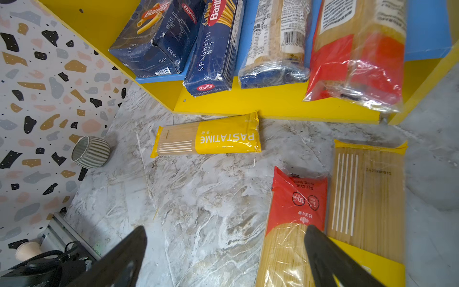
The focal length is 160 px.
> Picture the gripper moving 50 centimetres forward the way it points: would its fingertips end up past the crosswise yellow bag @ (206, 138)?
yes
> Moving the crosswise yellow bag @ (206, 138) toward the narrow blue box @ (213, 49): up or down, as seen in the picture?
up
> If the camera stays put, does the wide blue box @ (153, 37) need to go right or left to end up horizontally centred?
right
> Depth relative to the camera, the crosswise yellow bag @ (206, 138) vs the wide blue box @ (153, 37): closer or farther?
farther
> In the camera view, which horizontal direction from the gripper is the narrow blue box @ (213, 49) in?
left
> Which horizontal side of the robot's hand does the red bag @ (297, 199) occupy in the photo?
right
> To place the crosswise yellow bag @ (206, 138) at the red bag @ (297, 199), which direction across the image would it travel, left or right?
right
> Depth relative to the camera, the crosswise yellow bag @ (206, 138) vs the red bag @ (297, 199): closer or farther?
farther
